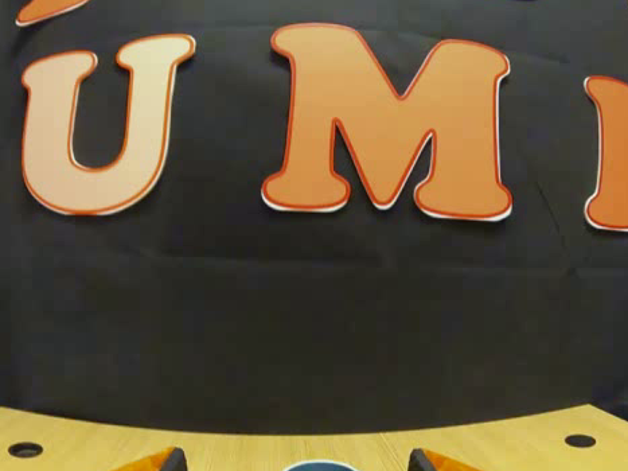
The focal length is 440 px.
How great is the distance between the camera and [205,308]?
61.5 centimetres

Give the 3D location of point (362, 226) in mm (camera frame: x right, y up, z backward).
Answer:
(70, 15, -621)

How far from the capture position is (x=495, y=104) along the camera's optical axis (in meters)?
0.62

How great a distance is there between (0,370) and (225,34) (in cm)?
76.3

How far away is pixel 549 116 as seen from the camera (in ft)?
2.05

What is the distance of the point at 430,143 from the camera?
0.62 m

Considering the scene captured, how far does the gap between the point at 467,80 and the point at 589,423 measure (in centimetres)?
65.9

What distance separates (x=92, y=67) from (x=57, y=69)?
70 millimetres

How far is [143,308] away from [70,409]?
269 millimetres

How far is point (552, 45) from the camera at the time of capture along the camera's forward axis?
2.013ft

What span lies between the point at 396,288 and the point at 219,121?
0.38m

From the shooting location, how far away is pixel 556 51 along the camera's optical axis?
2.017 ft

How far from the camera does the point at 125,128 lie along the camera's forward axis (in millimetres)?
589

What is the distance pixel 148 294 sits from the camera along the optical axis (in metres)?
0.61

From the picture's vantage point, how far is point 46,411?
0.60 m

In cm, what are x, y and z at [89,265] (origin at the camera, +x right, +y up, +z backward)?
(-34.6, -4.8, -59.9)

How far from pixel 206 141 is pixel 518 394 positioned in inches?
27.42

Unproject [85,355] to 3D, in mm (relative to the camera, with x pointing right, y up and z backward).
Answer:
(-372, -217, -604)
